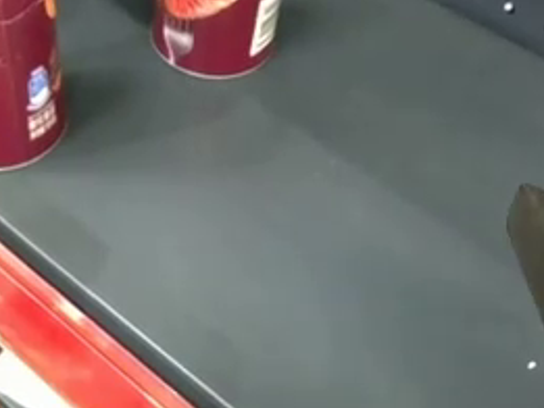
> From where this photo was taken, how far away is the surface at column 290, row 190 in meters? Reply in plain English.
That's 0.310m.
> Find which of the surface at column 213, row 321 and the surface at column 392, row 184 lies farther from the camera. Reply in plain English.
The surface at column 392, row 184 lies farther out.
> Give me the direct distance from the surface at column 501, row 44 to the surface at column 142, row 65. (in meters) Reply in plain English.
Straight line: 0.204m.
